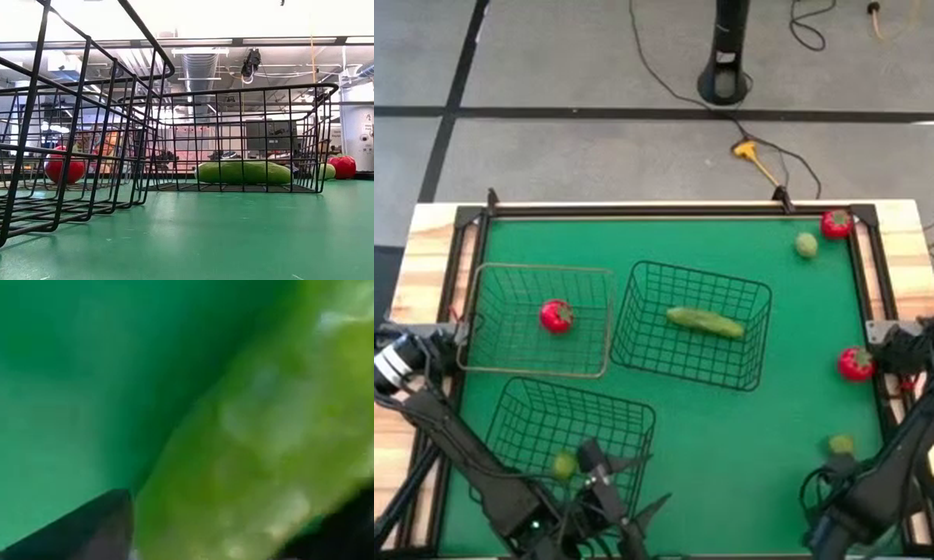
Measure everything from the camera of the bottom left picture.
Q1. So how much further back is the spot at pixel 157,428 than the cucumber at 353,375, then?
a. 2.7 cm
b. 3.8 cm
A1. b

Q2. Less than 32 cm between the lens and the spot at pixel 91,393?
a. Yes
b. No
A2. a

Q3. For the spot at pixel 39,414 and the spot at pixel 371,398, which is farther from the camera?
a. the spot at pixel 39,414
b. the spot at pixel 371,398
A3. a

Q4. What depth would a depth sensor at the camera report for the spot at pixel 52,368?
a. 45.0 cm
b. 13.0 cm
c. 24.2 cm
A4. b

